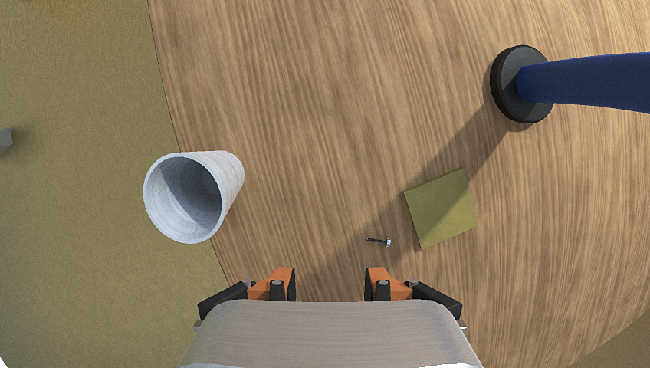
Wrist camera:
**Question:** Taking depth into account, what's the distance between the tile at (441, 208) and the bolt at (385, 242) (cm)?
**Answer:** ~7.2 cm.

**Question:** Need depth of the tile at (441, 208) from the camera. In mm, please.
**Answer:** ~315 mm.

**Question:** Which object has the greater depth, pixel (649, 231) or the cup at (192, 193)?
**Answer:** Pixel (649, 231).

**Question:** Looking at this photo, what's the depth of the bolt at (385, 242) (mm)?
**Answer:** ~325 mm.

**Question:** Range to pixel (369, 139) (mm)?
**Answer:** ~306 mm.

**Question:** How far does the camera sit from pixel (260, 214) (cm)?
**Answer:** ~32.3 cm.

